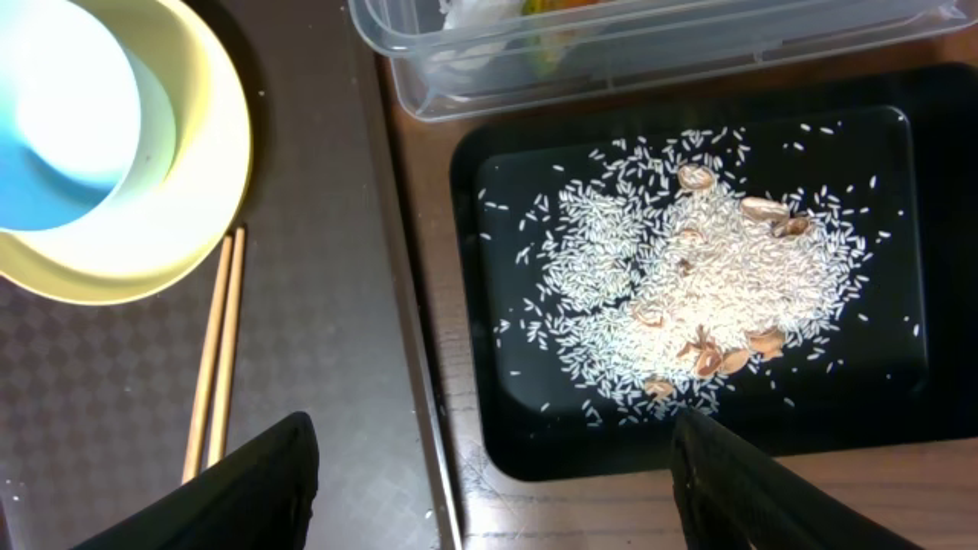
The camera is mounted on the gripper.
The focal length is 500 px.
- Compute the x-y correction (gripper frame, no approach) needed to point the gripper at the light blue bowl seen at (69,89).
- left: 0.247 meters and up: 0.049 meters
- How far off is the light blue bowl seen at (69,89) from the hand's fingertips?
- ~0.346 meters
